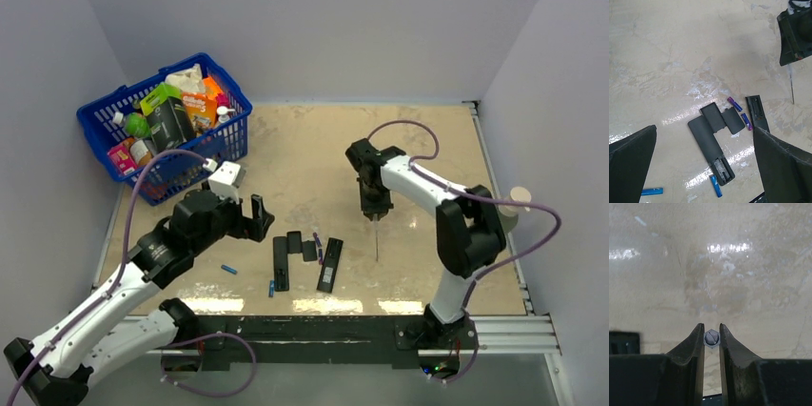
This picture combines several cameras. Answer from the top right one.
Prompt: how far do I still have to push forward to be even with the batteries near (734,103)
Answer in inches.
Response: 6.9

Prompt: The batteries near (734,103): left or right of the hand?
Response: right

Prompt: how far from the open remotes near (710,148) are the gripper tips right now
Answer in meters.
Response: 0.205

